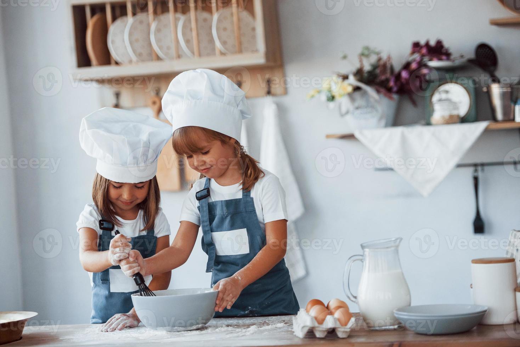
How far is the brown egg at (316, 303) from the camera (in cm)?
329.8
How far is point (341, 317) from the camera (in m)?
3.192
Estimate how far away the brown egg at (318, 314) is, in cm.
322.7
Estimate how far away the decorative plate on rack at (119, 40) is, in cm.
549.7
